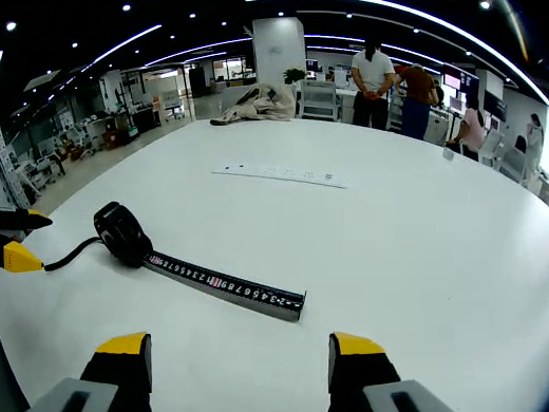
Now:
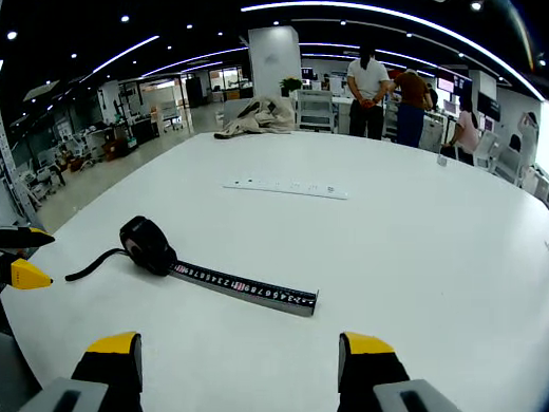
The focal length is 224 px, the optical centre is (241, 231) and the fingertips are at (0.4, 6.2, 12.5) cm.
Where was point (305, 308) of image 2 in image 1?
[289, 311]
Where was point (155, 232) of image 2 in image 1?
[128, 219]
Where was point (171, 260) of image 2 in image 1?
[146, 250]
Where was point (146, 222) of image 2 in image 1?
[119, 208]
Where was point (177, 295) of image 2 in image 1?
[154, 289]
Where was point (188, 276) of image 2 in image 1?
[162, 268]
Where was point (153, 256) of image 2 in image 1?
[126, 245]
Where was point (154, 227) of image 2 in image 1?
[127, 214]
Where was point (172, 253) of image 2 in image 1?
[147, 242]
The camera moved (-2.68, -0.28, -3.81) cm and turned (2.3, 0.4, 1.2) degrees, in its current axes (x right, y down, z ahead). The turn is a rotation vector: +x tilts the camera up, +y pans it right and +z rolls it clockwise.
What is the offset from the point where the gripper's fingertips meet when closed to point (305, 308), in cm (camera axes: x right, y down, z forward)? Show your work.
In image 1: (289, 311)
Lens distortion: too large to triangulate
Depth ≈ 25.1 cm
Right of the camera ≈ 7.6 cm
Down from the camera ≈ 9.3 cm
Offset = (right, down, depth) - fingertips = (7.6, 9.3, 25.1) - (0.4, 6.2, 12.5) = (7.2, 3.1, 12.6) cm
Between the fingers? no
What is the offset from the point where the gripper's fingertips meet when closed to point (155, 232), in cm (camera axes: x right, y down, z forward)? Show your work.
In image 1: (128, 219)
Lens distortion: too large to triangulate
Depth ≈ 31.4 cm
Right of the camera ≈ -12.7 cm
Down from the camera ≈ 0.2 cm
Offset = (right, down, depth) - fingertips = (-12.7, 0.2, 31.4) - (0.4, 6.2, 12.5) = (-13.1, -6.0, 18.9) cm
Between the fingers? no
